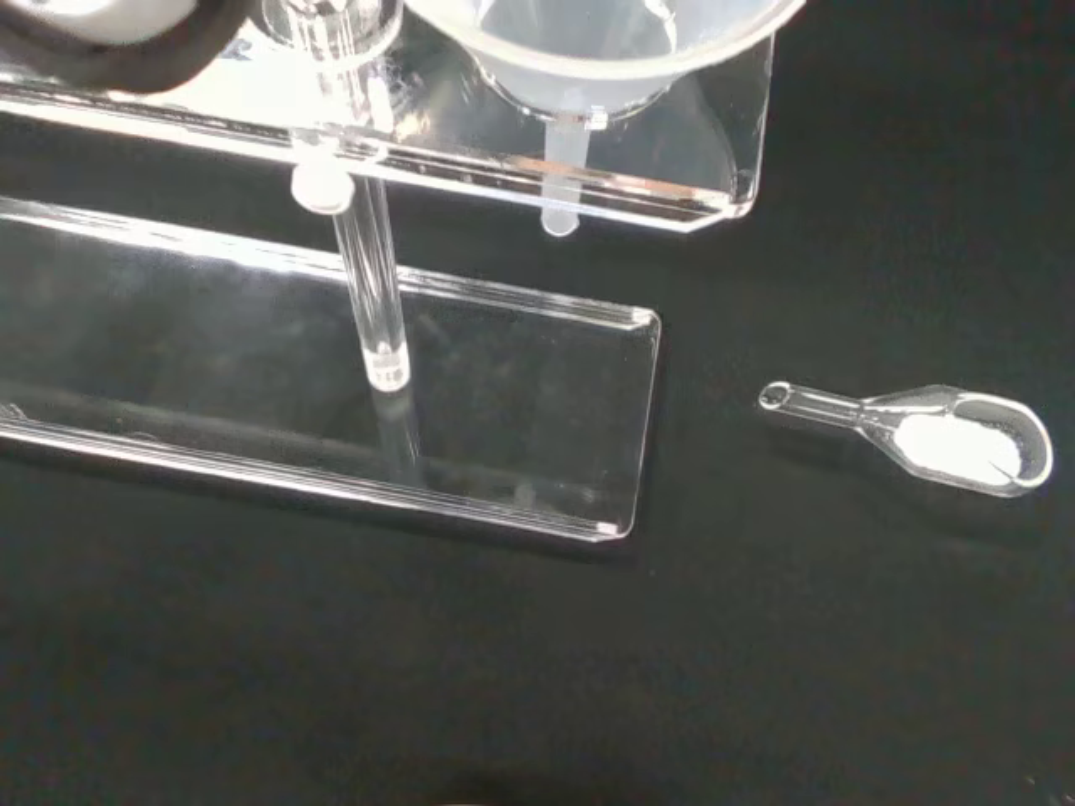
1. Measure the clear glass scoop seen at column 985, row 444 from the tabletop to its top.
Its top is 1.8 cm up.
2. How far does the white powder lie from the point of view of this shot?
Approximately 38.9 cm.
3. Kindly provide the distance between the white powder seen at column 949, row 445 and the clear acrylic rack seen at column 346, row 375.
approx 22.9 cm
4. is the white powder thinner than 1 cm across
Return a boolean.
False
